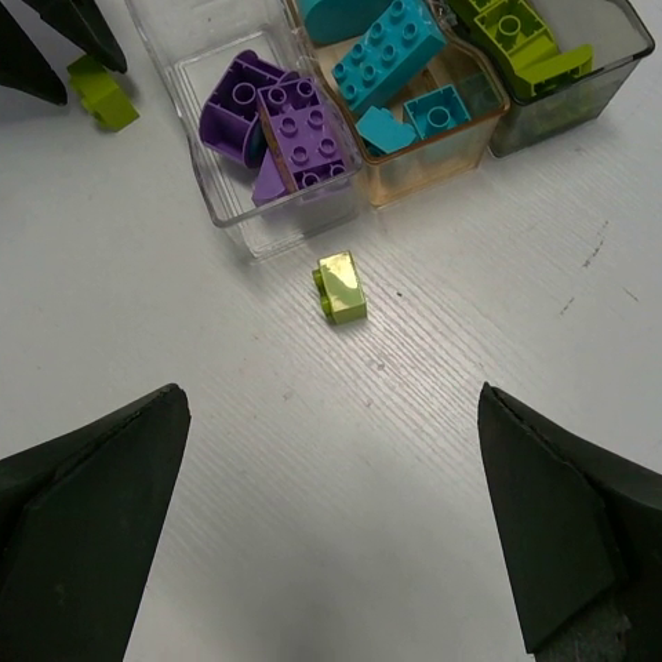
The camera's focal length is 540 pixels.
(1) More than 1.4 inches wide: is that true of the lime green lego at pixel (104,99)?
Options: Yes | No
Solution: No
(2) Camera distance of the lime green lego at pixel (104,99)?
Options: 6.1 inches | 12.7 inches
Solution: 12.7 inches
